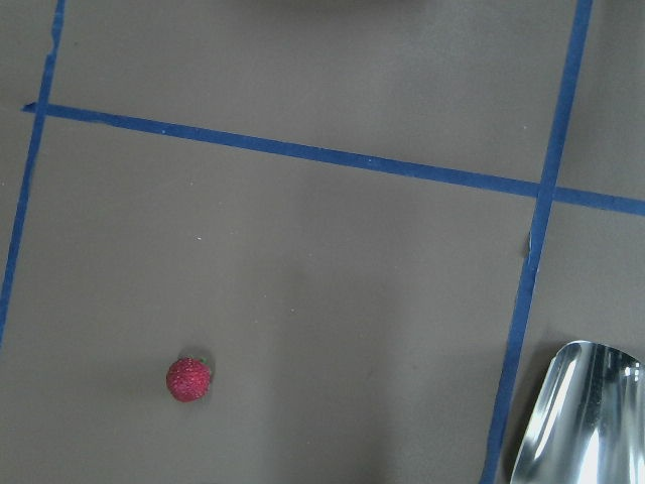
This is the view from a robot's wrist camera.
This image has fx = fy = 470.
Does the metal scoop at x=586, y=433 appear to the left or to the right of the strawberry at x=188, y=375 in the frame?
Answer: right
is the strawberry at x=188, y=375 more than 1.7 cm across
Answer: Yes.
